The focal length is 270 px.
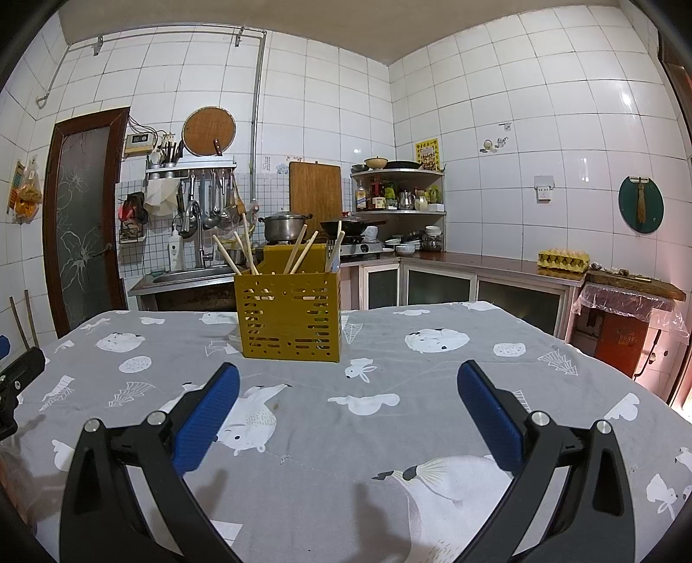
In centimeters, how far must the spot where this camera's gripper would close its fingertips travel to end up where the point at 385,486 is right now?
12.8

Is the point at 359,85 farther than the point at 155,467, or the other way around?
the point at 359,85

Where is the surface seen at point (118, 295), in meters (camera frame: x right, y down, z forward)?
(-1.452, 0.069, 1.226)

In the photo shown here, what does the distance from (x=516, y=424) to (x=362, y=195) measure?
7.141 ft

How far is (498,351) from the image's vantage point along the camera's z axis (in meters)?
0.369

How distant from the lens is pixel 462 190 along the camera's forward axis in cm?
182.8

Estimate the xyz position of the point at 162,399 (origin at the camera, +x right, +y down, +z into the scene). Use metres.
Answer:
(-0.229, 0.143, 0.251)

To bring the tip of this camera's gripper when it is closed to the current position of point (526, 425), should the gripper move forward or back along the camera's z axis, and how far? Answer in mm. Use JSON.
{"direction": "back", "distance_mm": 71}

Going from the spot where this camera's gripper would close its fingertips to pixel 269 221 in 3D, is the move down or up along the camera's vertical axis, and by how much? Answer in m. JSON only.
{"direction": "up", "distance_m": 0.387}

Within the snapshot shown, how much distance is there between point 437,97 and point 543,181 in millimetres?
1188

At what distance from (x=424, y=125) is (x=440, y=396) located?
2357 mm

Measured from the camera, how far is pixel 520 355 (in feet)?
1.125

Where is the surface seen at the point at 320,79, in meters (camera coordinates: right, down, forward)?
(-0.227, -1.730, 1.759)

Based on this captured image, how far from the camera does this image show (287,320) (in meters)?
0.375

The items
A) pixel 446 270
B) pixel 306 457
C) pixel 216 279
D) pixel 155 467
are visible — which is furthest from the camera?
pixel 446 270

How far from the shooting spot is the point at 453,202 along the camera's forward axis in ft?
6.303

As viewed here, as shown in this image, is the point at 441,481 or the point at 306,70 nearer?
the point at 441,481

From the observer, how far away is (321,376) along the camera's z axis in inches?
13.25

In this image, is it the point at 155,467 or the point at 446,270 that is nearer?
the point at 155,467

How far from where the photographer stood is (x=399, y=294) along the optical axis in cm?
173.1

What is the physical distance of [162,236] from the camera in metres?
1.357

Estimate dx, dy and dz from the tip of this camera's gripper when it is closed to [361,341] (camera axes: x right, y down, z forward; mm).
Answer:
(23, 59, 310)

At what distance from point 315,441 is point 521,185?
188.6 centimetres

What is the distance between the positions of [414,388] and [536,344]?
257 millimetres

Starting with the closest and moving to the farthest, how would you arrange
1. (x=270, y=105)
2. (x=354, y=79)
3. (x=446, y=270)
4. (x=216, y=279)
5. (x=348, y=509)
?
(x=348, y=509), (x=216, y=279), (x=446, y=270), (x=270, y=105), (x=354, y=79)

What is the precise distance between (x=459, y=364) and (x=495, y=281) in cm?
100.5

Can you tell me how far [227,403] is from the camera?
90 millimetres
